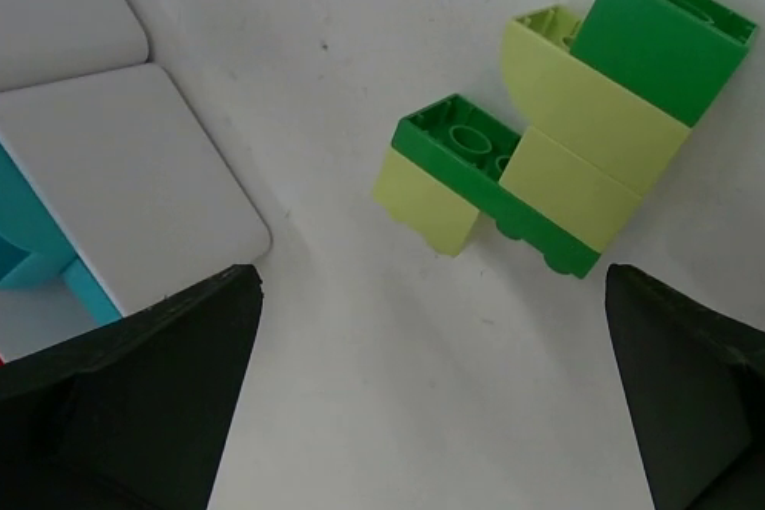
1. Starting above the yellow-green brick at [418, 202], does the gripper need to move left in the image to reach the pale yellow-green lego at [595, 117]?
no
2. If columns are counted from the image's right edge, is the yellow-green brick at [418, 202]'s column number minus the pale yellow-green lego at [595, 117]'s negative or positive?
positive
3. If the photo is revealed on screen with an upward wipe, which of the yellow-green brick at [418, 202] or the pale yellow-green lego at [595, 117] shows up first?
the yellow-green brick
